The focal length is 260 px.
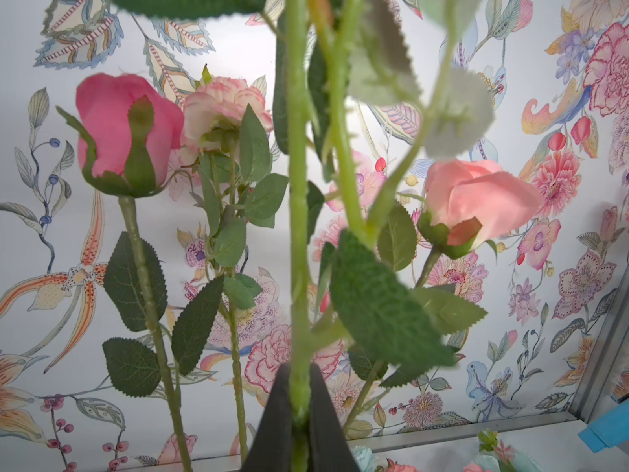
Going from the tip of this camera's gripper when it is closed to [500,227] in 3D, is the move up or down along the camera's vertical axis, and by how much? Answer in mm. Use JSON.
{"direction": "up", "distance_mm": 54}

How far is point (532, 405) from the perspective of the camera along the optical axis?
2.149 feet

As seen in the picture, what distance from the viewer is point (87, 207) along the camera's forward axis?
29.4 cm

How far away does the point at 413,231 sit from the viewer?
0.616 feet

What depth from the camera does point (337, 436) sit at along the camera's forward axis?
0.07m

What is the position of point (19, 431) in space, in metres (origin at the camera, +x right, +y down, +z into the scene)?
(-0.399, 0.248, 0.340)

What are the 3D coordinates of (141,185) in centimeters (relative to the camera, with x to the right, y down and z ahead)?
(-9.3, -2.5, 13.6)

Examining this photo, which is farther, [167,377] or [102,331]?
[102,331]

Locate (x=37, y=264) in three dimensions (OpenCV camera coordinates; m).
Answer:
(-0.326, 0.032, 0.293)

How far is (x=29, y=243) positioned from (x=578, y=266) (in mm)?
930

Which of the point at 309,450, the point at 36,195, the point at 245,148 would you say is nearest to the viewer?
the point at 309,450

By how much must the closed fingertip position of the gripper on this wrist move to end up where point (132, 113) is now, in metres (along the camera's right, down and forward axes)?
(-0.085, -0.106, 0.029)

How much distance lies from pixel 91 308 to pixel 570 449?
889mm

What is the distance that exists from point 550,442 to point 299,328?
0.78 m

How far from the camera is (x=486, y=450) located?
0.49 meters

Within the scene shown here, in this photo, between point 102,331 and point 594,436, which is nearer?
point 102,331

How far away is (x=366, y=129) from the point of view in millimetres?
375

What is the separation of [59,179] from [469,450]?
2.468ft

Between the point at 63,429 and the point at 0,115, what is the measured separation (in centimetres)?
38.5

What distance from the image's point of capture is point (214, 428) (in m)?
0.42

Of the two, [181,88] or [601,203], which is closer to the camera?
[181,88]

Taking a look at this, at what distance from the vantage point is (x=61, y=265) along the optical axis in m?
0.30

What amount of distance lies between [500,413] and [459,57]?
69.1 centimetres

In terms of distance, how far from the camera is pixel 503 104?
0.44 meters

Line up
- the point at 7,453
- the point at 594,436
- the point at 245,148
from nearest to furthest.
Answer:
the point at 245,148
the point at 7,453
the point at 594,436

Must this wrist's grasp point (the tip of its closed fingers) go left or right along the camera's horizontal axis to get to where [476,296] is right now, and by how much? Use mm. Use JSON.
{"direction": "right", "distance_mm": 307}

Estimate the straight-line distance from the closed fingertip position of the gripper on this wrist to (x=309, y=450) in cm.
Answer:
2.9
